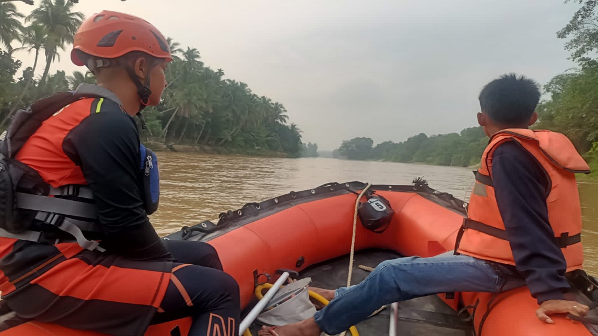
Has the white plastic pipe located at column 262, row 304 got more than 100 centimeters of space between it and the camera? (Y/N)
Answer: Y
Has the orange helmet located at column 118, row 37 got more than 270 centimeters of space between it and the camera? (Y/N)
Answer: N
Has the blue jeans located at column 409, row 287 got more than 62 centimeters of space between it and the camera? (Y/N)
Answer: Y
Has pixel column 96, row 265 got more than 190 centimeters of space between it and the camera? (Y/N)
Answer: N
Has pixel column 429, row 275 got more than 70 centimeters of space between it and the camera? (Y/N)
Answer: Y
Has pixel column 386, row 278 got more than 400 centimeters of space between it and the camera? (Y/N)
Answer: N
